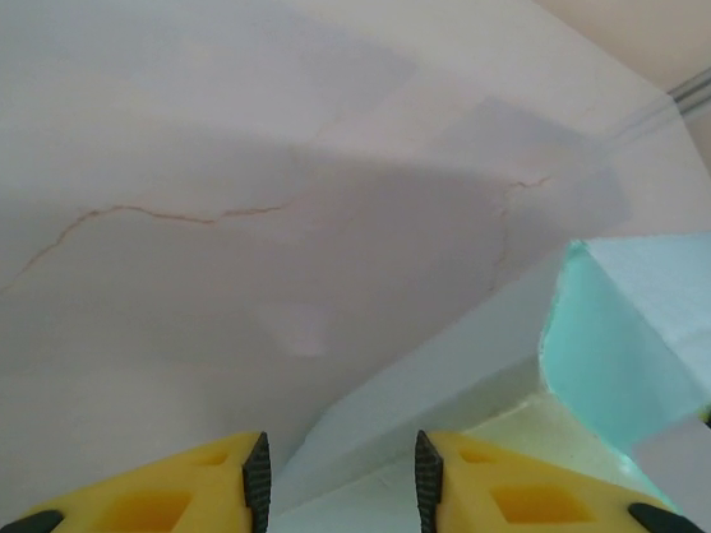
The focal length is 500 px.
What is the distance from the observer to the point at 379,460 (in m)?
0.135

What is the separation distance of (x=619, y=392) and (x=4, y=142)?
7.40 inches

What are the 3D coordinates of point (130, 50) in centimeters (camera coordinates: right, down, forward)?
(-8.1, -7.8, 17.8)

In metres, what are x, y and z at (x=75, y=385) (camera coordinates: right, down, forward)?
(-0.073, 0.031, 0.128)

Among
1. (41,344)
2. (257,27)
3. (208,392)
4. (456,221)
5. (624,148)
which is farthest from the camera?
(624,148)

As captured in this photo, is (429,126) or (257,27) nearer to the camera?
(257,27)

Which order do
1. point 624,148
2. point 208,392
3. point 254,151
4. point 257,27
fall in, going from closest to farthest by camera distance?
point 208,392 < point 254,151 < point 257,27 < point 624,148

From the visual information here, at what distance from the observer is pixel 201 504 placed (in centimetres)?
6.4

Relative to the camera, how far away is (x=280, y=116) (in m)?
0.212

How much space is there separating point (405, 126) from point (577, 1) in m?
0.374

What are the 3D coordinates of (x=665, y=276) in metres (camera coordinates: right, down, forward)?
(0.091, 0.003, 0.149)

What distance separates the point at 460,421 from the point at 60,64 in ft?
0.543

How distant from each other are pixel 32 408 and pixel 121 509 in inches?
2.82

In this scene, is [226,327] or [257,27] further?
[257,27]

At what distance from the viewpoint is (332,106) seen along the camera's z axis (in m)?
0.236

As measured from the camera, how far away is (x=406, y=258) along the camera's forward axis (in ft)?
0.746

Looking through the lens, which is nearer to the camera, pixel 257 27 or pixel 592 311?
pixel 592 311

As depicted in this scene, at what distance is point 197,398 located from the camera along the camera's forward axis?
0.146 metres

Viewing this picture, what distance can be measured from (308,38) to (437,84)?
9.4 centimetres

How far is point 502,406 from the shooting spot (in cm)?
13.1

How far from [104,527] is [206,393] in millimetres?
90

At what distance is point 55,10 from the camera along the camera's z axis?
16.5 centimetres

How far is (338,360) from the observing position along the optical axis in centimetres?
18.3
